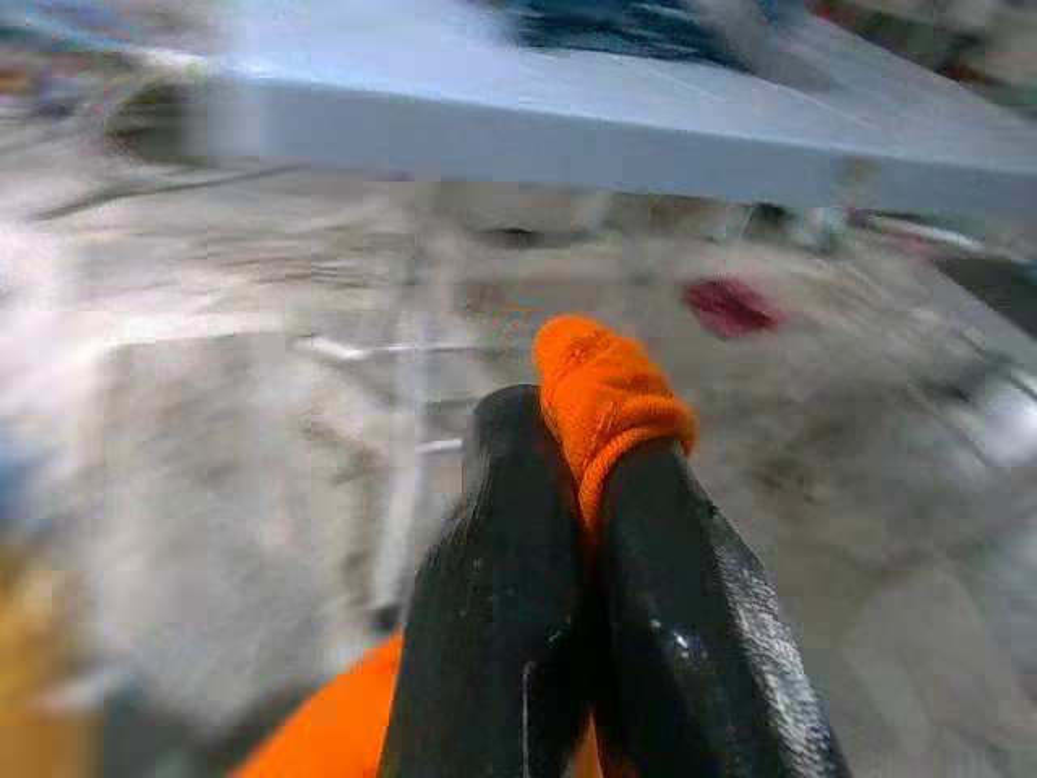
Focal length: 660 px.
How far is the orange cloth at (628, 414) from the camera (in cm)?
7.6
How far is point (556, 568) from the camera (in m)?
0.061
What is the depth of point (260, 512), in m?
0.993
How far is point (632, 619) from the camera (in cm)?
5.9
